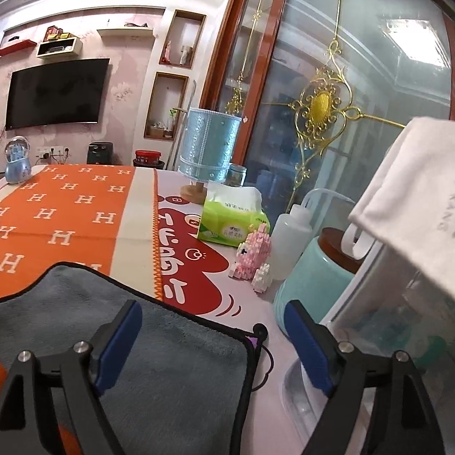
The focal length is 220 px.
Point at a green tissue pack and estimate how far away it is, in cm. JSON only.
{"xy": [232, 212], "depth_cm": 40.9}
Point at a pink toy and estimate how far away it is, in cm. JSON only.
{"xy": [252, 254], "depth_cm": 31.7}
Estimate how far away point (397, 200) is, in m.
0.075
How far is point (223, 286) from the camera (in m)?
0.330
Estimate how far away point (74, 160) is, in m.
1.680
